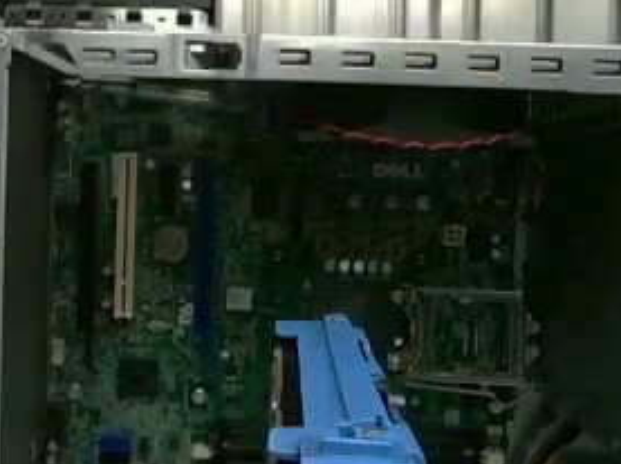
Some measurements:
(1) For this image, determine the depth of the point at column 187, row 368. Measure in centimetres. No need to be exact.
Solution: 47 centimetres.
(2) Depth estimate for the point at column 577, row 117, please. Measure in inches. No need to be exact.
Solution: 16 inches.
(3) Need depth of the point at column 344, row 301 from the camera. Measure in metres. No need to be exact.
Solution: 0.47 metres.
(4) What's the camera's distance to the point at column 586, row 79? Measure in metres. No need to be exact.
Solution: 0.31 metres.
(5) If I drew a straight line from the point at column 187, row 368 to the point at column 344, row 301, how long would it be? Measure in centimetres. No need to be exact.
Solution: 9 centimetres.
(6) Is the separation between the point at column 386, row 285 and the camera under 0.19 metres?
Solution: No.
